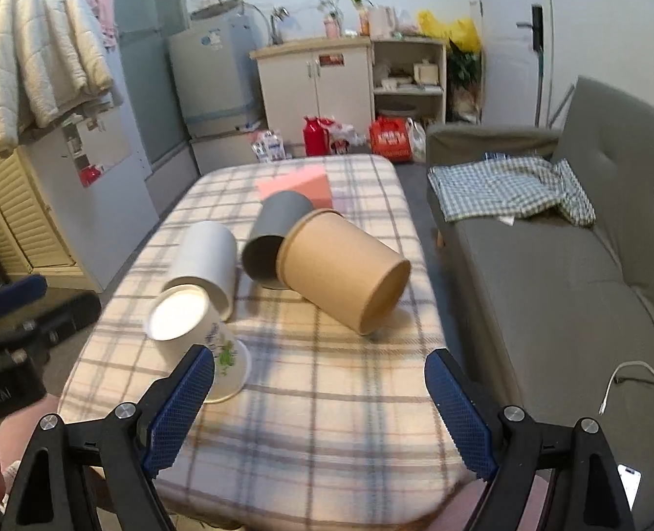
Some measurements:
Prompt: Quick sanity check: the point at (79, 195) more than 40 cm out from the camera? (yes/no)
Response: yes

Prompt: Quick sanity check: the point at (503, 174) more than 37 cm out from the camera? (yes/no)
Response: yes

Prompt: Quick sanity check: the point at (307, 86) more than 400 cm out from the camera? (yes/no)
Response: no

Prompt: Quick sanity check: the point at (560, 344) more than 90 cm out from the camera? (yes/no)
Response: no

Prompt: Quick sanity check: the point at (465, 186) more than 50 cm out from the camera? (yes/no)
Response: yes

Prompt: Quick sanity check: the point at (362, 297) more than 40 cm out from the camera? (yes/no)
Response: no

